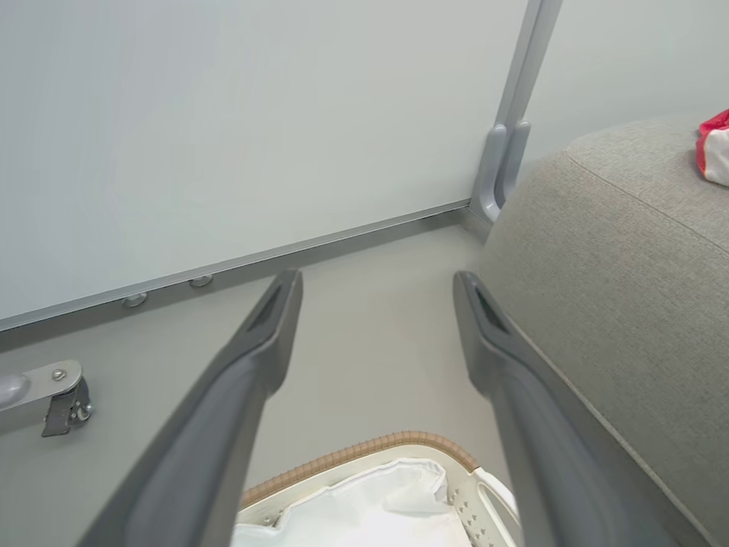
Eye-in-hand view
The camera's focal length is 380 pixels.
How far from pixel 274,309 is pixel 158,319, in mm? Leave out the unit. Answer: 603
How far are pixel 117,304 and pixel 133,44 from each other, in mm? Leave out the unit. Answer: 420
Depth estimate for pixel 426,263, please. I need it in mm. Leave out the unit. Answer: 737
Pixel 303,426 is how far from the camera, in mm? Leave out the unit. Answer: 497
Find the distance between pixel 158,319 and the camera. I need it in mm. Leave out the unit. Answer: 603
